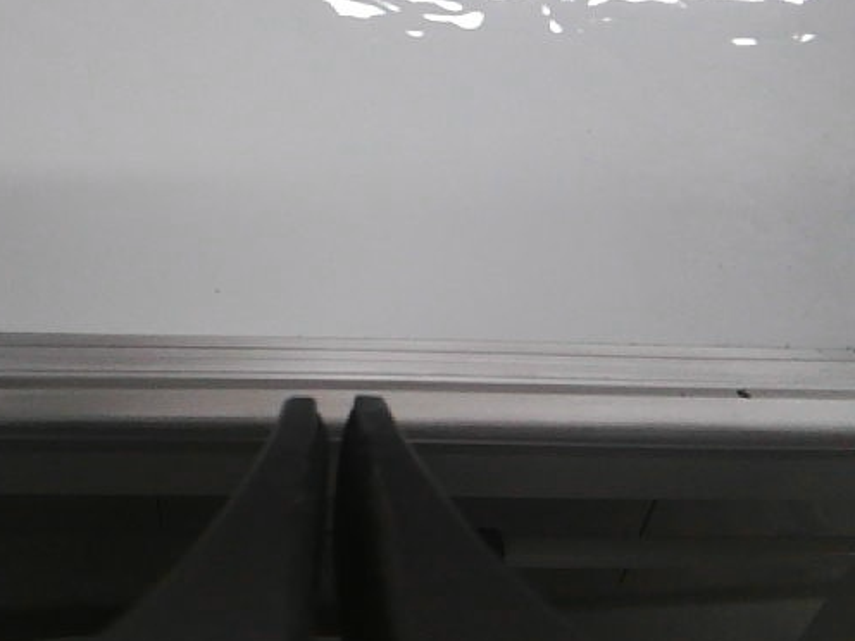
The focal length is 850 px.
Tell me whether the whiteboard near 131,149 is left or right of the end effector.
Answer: Left
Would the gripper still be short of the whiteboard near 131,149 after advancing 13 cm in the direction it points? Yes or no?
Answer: No
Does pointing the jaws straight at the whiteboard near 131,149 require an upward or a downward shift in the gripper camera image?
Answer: Up
